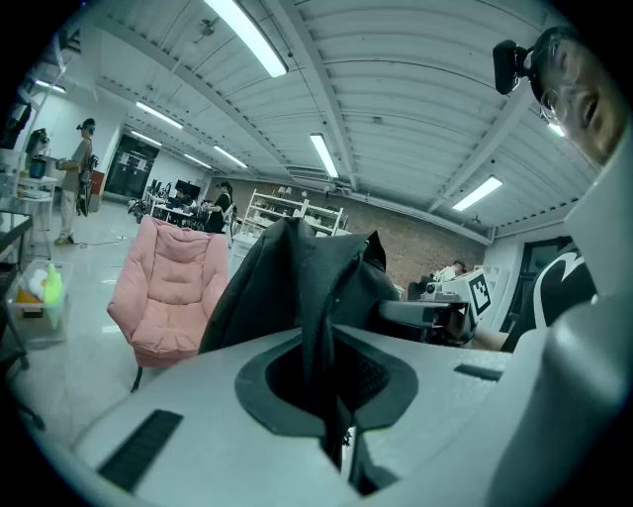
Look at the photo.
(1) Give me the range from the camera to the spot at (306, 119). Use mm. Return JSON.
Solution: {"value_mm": 2035}
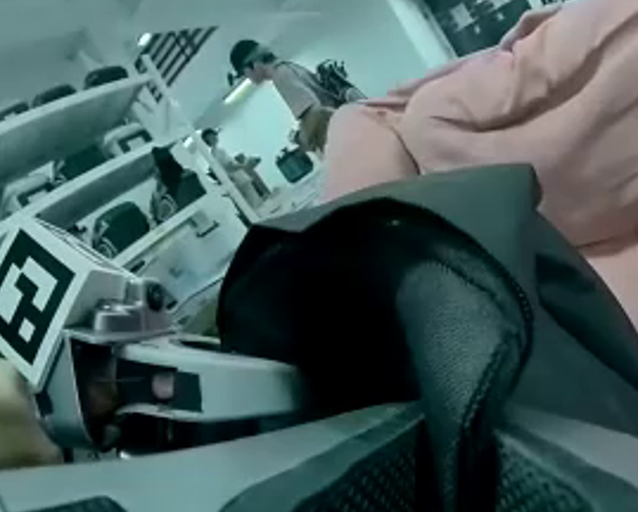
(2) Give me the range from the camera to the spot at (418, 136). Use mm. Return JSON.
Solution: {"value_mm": 396}
